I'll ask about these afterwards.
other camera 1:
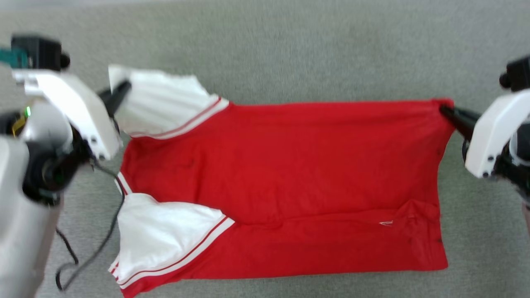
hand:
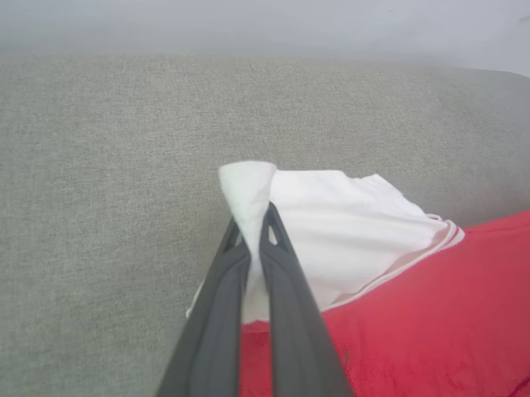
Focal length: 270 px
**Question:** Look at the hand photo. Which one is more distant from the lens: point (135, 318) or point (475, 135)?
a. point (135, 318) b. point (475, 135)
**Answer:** b

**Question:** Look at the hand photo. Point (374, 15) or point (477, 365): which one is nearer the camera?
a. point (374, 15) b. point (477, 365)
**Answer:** b

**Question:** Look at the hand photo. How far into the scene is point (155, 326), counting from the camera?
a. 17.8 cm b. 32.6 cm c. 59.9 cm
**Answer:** a

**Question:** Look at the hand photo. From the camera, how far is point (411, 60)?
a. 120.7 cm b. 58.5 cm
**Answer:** b

